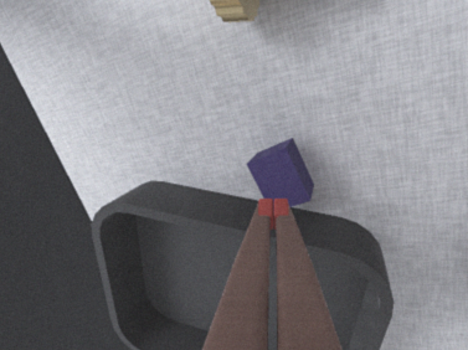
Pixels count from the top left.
<question>Which lies nearer to the arm's fingertips, the tray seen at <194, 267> or the block seen at <282, 174>?</question>
<answer>The block</answer>
<question>Which lies nearer to the arm's fingertips, the point at <201, 250> or the point at <190, 178>?</question>
<answer>The point at <190, 178></answer>
<question>distance from fingertips to the point at <361, 25>?</question>
<answer>0.117 m</answer>
